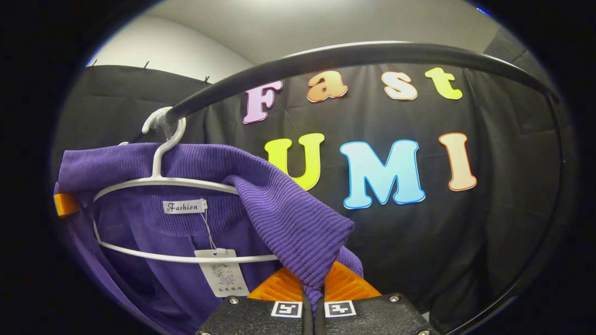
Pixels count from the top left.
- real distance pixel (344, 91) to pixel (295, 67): 87.7 centimeters
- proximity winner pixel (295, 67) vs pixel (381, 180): pixel (295, 67)
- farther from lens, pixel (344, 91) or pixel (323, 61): pixel (344, 91)
